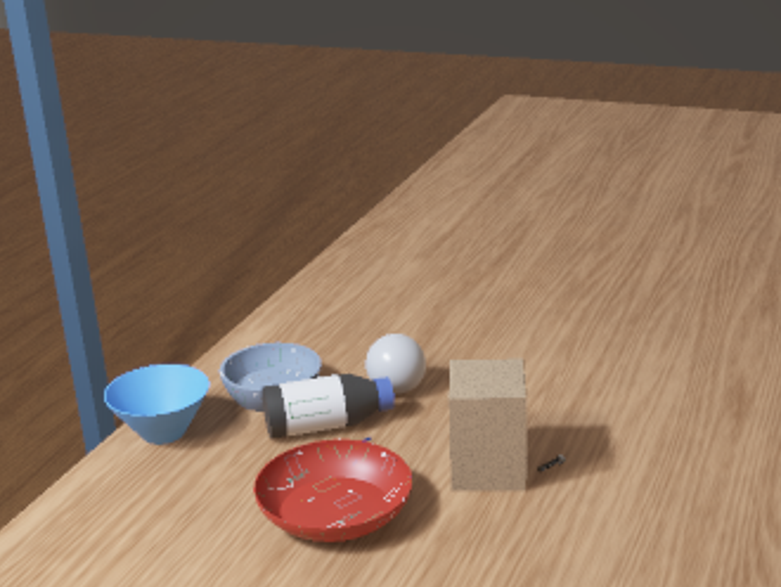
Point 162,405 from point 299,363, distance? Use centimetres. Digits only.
14.2

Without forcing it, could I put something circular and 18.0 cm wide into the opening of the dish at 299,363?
Nope.

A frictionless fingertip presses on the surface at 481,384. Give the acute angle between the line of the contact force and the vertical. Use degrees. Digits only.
1

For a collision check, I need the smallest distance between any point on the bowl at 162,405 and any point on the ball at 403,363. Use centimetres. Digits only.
14.8

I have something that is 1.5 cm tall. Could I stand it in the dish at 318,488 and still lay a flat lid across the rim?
Yep.

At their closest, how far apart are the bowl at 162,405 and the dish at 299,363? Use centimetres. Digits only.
2.7

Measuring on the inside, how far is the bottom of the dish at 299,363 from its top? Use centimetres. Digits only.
2.3

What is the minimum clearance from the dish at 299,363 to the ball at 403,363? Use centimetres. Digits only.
4.3

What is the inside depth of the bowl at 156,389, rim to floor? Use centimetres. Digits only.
4.1

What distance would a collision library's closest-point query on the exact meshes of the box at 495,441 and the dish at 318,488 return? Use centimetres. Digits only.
3.4

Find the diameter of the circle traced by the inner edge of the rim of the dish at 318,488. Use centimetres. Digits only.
12.4

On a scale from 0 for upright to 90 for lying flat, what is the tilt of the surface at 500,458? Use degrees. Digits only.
0

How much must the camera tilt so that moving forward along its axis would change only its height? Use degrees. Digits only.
65

